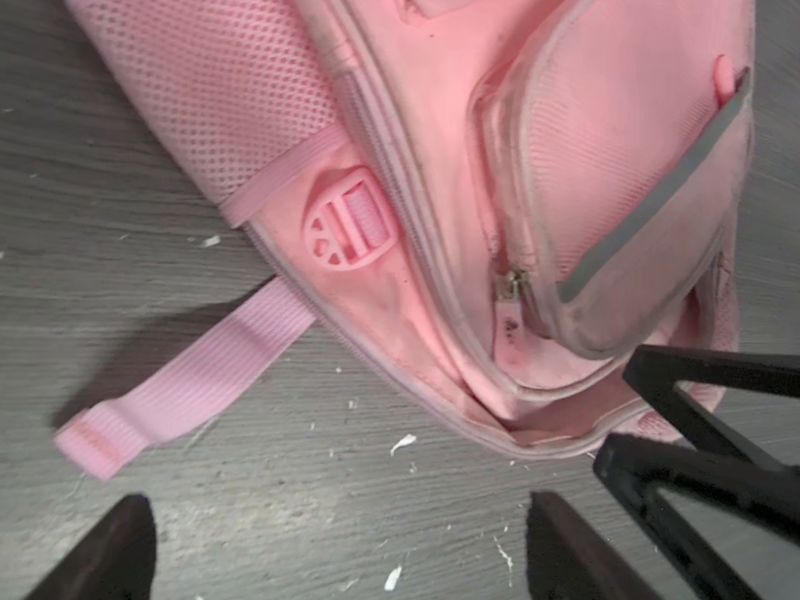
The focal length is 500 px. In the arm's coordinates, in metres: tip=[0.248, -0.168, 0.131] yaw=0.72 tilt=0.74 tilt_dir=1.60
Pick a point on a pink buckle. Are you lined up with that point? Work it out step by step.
Pink buckle: at (349, 226)
Spot straight below the gripper: (188, 417)
Gap right in the image ≈ 0.061 m
Gap up in the image ≈ 0.065 m
Image right, in the arm's axes = (cos(yaw), sin(yaw)) = (cos(0.72), sin(0.72)) = (0.752, 0.659)
Image up, in the arm's axes = (-sin(yaw), cos(yaw)) = (-0.659, 0.752)
Move = gap right · image right + gap up · image up = 0.061 · (0.752, 0.659) + 0.065 · (-0.659, 0.752) = (0.003, 0.089) m
Goal = tip + move = (0.248, -0.168) + (0.003, 0.089) = (0.251, -0.079) m
Length of the move = √(0.003² + 0.089²) = 0.089 m
Lined up (within 0.02 m)? 0.089 ≥ 0.02, so no
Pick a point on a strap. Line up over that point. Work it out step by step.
Strap: at (214, 369)
Spot straight below the gripper: (188, 417)
Gap right in the image ≈ 0.010 m
Gap up in the image ≈ 0.015 m
Image right, in the arm's axes = (cos(yaw), sin(yaw)) = (cos(0.72), sin(0.72)) = (0.752, 0.659)
Image up, in the arm's axes = (-sin(yaw), cos(yaw)) = (-0.659, 0.752)
Move = gap right · image right + gap up · image up = 0.010 · (0.752, 0.659) + 0.015 · (-0.659, 0.752) = (-0.002, 0.018) m
Goal = tip + move = (0.248, -0.168) + (-0.002, 0.018) = (0.246, -0.150) m
Length of the move = √((-0.002)² + 0.018²) = 0.018 m
Already lined up (within 0.02 m)? 0.018 < 0.02, so yes
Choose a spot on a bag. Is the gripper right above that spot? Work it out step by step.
Bag: at (419, 23)
Spot straight below the gripper: (188, 417)
Gap right in the image ≈ 0.061 m
Gap up in the image ≈ 0.125 m
Image right, in the arm's axes = (cos(yaw), sin(yaw)) = (cos(0.72), sin(0.72)) = (0.752, 0.659)
Image up, in the arm's axes = (-sin(yaw), cos(yaw)) = (-0.659, 0.752)
Move = gap right · image right + gap up · image up = 0.061 · (0.752, 0.659) + 0.125 · (-0.659, 0.752) = (-0.037, 0.134) m
Goal = tip + move = (0.248, -0.168) + (-0.037, 0.134) = (0.211, -0.034) m
Length of the move = √((-0.037)² + 0.134²) = 0.139 m
Lined up (within 0.02 m)? 0.139 ≥ 0.02, so no
